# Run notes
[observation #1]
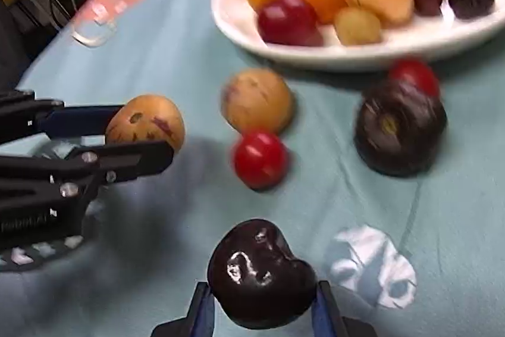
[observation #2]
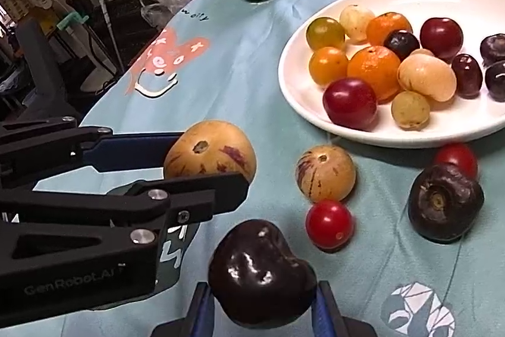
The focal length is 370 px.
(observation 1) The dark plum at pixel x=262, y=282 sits 108 millimeters from the camera.
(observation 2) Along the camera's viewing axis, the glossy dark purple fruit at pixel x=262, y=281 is 109 millimeters out.
